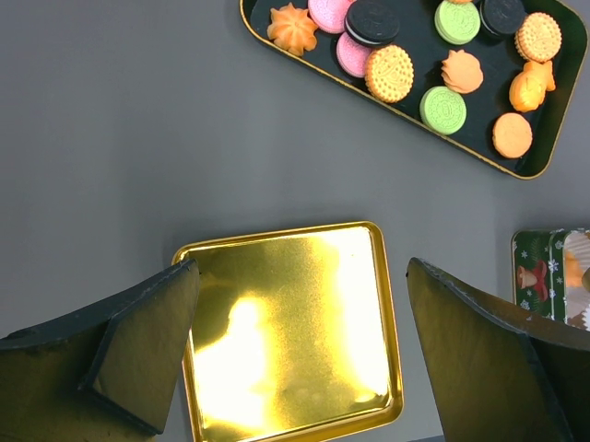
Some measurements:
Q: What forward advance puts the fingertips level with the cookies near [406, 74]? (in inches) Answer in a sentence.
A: The along-axis distance from the fingertips to the cookies near [406, 74] works out to 8.6 inches.
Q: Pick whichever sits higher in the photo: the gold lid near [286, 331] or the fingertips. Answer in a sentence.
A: In the photo, the fingertips appear higher than the gold lid near [286, 331].
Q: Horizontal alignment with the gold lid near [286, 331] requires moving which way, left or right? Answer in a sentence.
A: The lateral correction needed for the gold lid near [286, 331] is to the left.
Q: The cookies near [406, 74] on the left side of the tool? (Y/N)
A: N.
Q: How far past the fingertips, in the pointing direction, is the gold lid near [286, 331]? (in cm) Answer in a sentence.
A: Along the tool axis, the gold lid near [286, 331] sits beyond the tool tip by 4.2 centimeters.
